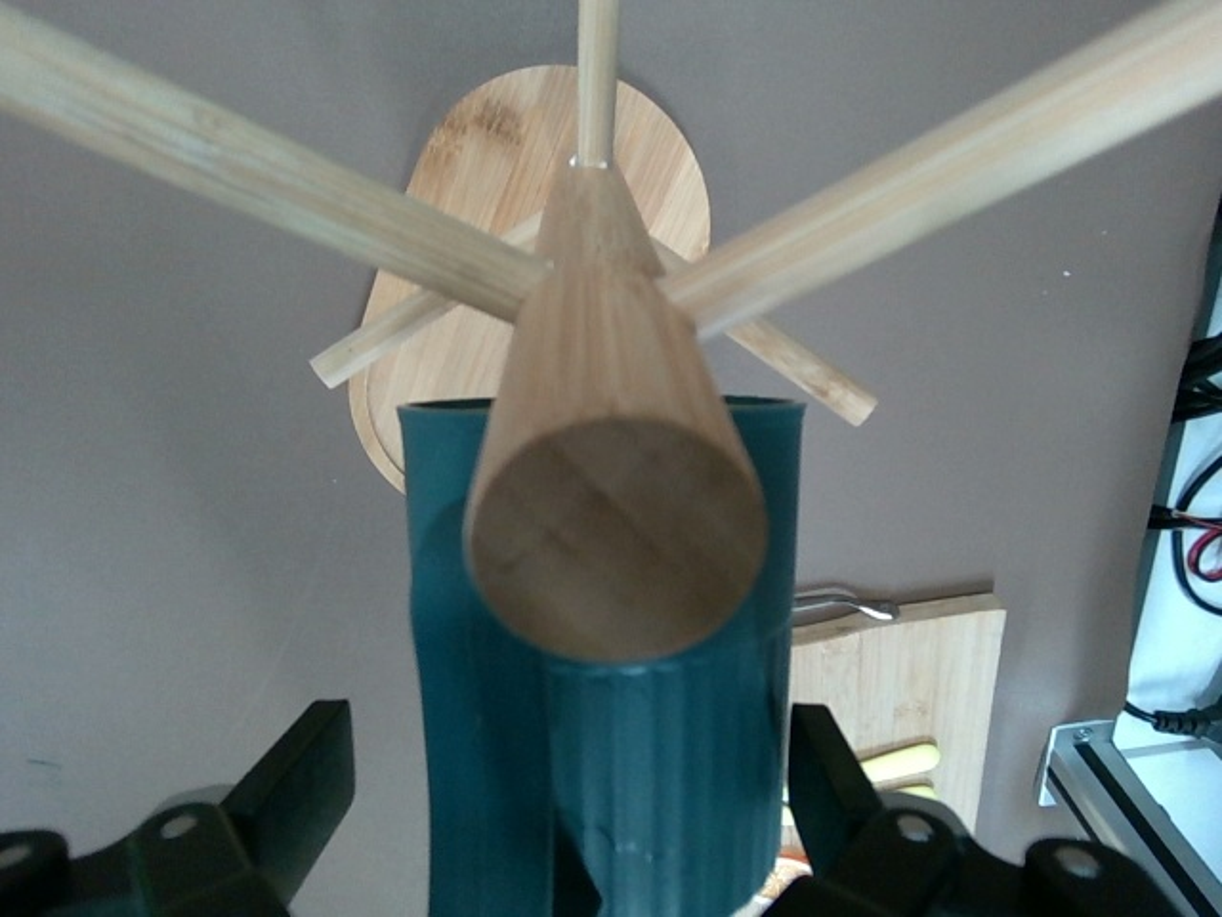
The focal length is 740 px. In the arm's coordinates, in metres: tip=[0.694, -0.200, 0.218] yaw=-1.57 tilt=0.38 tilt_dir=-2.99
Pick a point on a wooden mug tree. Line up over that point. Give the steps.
Wooden mug tree: at (617, 516)
Spot straight below the gripper: (566, 389)
Offset right in the image ≈ 0.008 m
Offset up in the image ≈ 0.100 m, ignoring height (the point only appears below the landing spot because of the viewpoint)
Image right, in the arm's axes = (cos(yaw), sin(yaw)) = (cos(-1.57), sin(-1.57)) = (0.001, -1.000)
Image up, in the arm's axes = (-sin(yaw), cos(yaw)) = (1.000, 0.001)
Move = offset right × image right + offset up × image up = 0.008 × (0.001, -1.000) + 0.100 × (1.000, 0.001) = (0.100, -0.008) m
Goal = tip + move = (0.694, -0.200) + (0.100, -0.008) = (0.794, -0.208) m
Length of the move = √(0.100² + (-0.008)²) = 0.100 m
Lined up before moving (within 0.02 m)? 0.100 ≥ 0.02, so no
